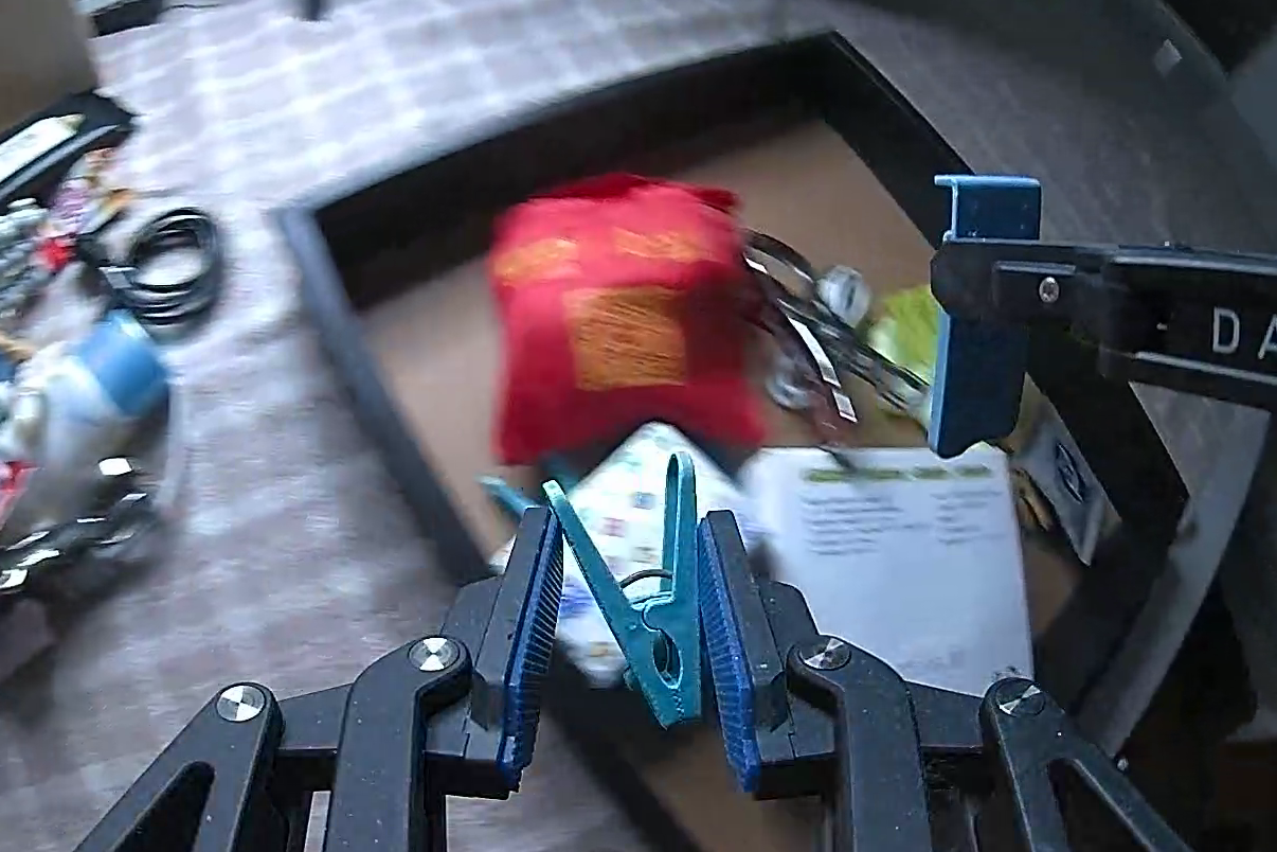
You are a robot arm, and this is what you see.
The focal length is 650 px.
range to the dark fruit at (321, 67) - not visible
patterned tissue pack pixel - (642, 487)
